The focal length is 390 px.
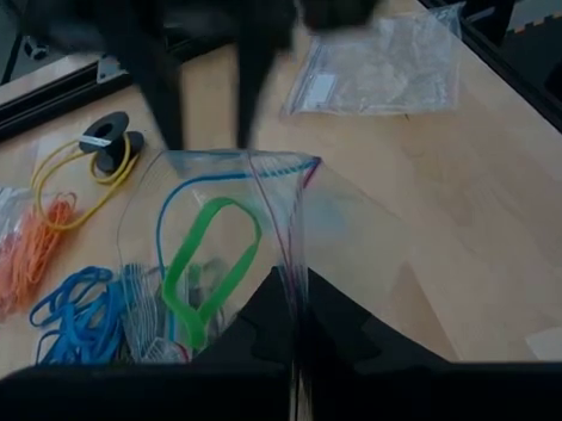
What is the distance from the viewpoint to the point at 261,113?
446 millimetres

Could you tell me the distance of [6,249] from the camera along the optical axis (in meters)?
0.397

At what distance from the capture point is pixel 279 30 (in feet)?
0.617

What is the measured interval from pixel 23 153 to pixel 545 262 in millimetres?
627

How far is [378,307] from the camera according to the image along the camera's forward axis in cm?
28.9

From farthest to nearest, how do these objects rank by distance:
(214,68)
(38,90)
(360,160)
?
(38,90) → (214,68) → (360,160)

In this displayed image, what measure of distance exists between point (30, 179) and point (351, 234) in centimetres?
43.2

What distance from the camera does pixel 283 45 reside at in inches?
8.08

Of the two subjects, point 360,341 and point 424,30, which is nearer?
point 360,341

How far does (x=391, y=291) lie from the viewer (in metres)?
0.293

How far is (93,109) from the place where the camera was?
0.550m

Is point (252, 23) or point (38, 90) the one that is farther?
point (38, 90)

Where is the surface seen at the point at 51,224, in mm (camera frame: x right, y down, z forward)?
(-245, 15, 399)

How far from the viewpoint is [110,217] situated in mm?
416

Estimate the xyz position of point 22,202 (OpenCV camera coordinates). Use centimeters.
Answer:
(-31.3, -1.0, 44.9)

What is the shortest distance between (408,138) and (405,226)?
0.096 meters

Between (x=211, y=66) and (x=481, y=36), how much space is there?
32.8 cm
